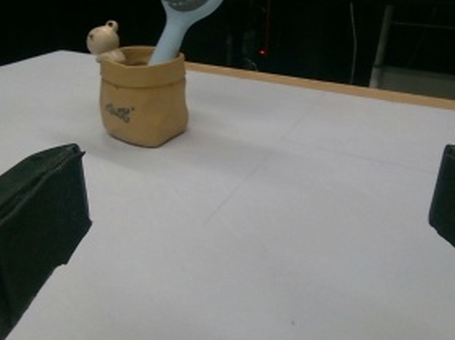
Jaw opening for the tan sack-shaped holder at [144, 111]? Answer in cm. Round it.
Roughly 8 cm.
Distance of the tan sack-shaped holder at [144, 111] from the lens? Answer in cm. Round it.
Roughly 31 cm.
